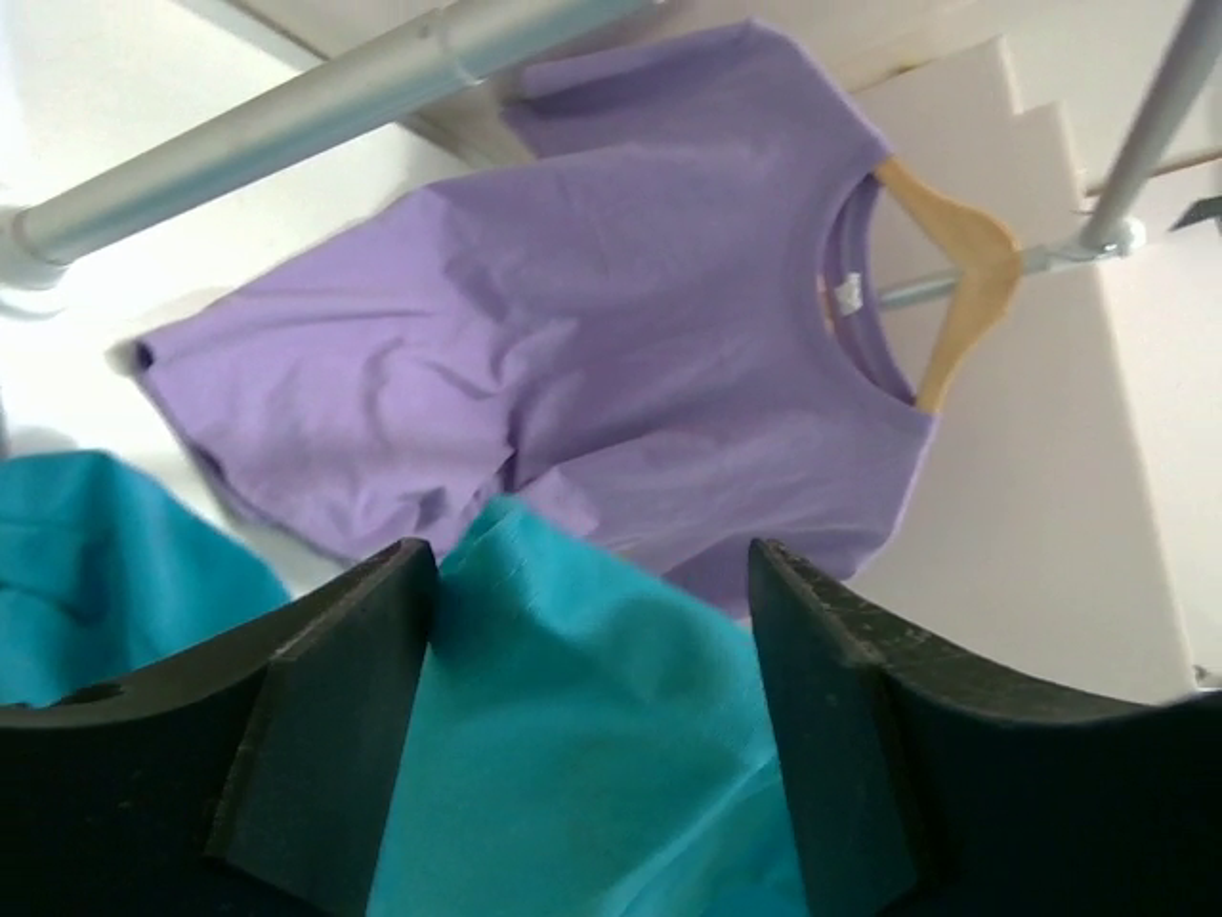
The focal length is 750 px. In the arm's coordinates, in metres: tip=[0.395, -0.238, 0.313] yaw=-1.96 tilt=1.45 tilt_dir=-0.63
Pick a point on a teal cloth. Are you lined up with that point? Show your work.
Teal cloth: pixel (573, 763)
Spot straight below the gripper: left of the picture
Gap right in the picture ≈ 0.014 m
Gap up in the picture ≈ -0.039 m
Picture right, in the arm's axes = (cos(yaw), sin(yaw)) = (cos(-1.96), sin(-1.96)) = (-0.379, -0.925)
Picture up, in the arm's axes = (-sin(yaw), cos(yaw)) = (0.925, -0.379)
Move = gap right × picture right + gap up × picture up = 0.014 × (-0.379, -0.925) + (-0.039) × (0.925, -0.379) = (-0.041, 0.002) m
Goal = tip + move = (0.395, -0.238) + (-0.041, 0.002) = (0.354, -0.236) m
Distance to move = √((-0.041)² + 0.002²) = 0.041 m
Lined up (within 0.02 m)? 0.041 ≥ 0.02, so no
